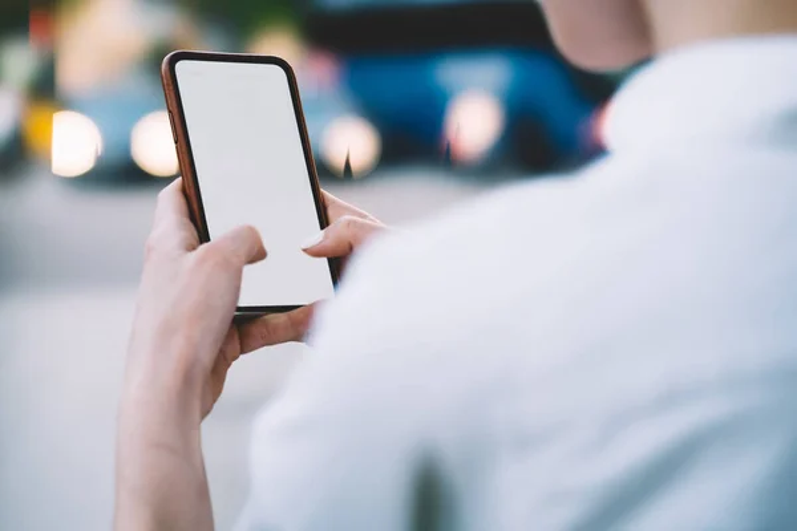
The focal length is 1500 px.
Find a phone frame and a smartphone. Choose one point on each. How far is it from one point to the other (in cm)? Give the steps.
Phone frame: at (187, 151), depth ~ 76.6 cm
Smartphone: at (251, 169), depth ~ 80.0 cm
Gap across the image ~ 3.0 cm
Depth gap = 80.0 - 76.6 = 3.4 cm
Distance = sqrt(gap across the image**2 + depth gap**2) = sqrt(3.0**2 + 3.4**2) = 4.5 cm
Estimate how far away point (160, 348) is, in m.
0.594
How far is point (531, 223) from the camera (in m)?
0.497
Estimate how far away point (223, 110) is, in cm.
80.0
